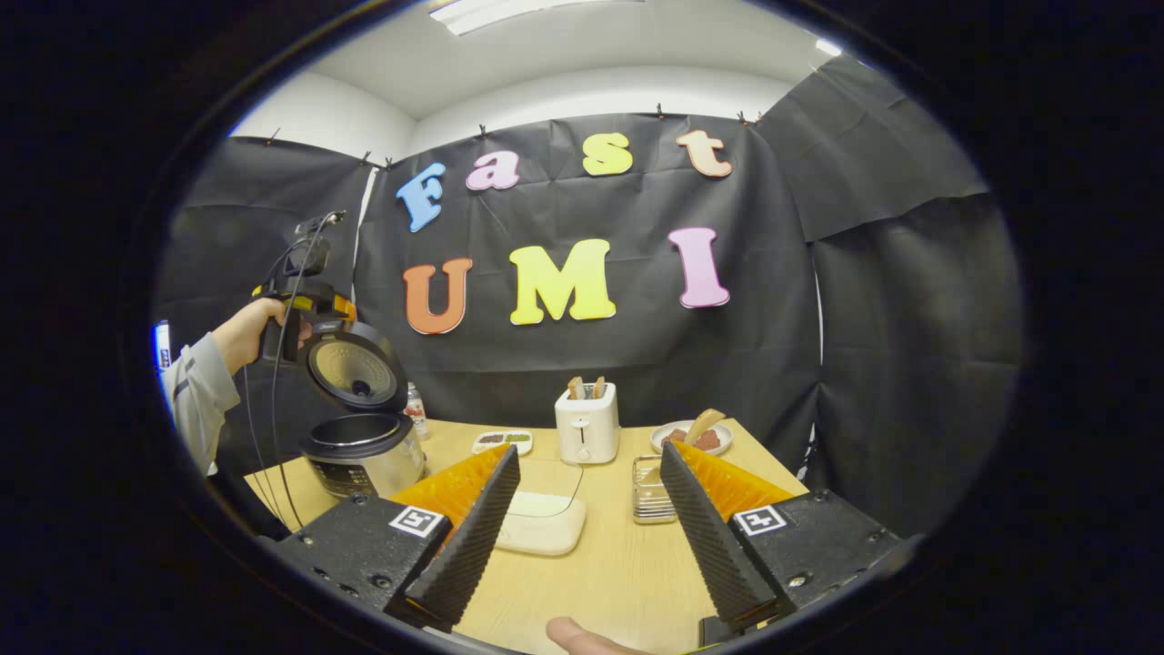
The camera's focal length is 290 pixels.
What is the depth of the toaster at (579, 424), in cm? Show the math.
Actual span ≈ 13.2 cm
Opposite edges: (556, 427), (618, 421)
Span in the image = √((618 - 556)² + (427 - 421)²) = 62 px
Distance = focal length × actual span / span in the image = 290 × 13.2 / 62 = 61.7 cm
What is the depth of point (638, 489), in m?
0.37
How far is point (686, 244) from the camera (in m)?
0.90
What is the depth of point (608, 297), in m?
0.94
